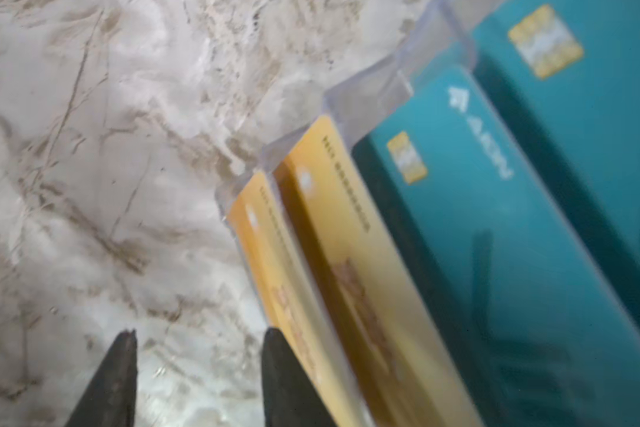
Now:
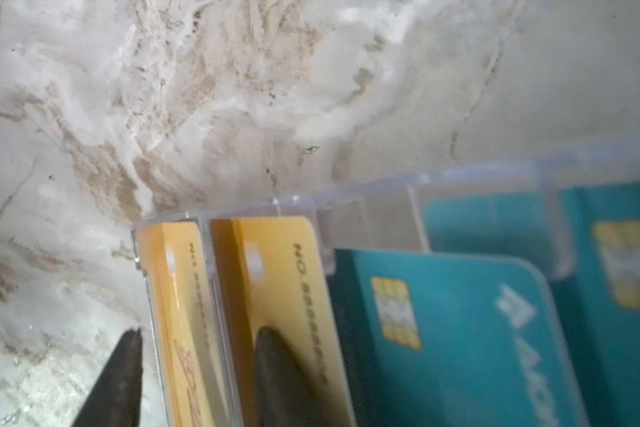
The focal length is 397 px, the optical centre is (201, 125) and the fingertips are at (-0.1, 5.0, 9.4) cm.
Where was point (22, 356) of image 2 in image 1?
[162, 317]
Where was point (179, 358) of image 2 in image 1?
[275, 296]
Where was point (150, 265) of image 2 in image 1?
[237, 226]
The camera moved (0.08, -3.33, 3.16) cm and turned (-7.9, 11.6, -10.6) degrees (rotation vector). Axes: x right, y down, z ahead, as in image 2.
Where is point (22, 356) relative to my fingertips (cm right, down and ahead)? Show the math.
Match in image 1: (162, 317)
Lens distortion: small
With the camera's turn undone = (162, 317) rotated by (7.9, -11.6, 10.6) degrees = (53, 243)
Shift in y = 243 - 356 = -113 px
Pixels from centre = 243 - 125 = 118 px
Depth = (focal length × move down - pixels from centre × move ahead) / shift = (397 × (-3.33) - 118 × 3.16) / (-113) = (-1322.01 - 372.88) / (-113) = -1694.89 / (-113) = 15.0 cm
Right of the camera ≈ -6.7 cm
Down from the camera ≈ 8.2 cm
From the fingertips = (right, down, depth) - fingertips = (-6.7, 8.2, 15.0) - (-0.1, 5.0, 9.4) = (-6.6, 3.2, 5.6) cm
Between the fingers? no
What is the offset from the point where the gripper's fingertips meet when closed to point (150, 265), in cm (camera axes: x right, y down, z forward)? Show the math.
Match in image 1: (237, 226)
Lens distortion: small
With the camera's turn undone = (237, 226) rotated by (7.9, -11.6, 10.6) degrees = (143, 167)
Shift in y = 167 - 265 = -98 px
Pixels from centre = 167 - 125 = 42 px
Depth = (focal length × move down - pixels from centre × move ahead) / shift = (397 × (-3.33) - 42 × 3.16) / (-98) = (-1322.01 - 132.72) / (-98) = -1454.73 / (-98) = 14.8 cm
Right of the camera ≈ -1.9 cm
Down from the camera ≈ 4.9 cm
From the fingertips = (right, down, depth) - fingertips = (-1.9, 4.9, 14.8) - (-0.1, 5.0, 9.4) = (-1.8, -0.1, 5.4) cm
Between the fingers? no
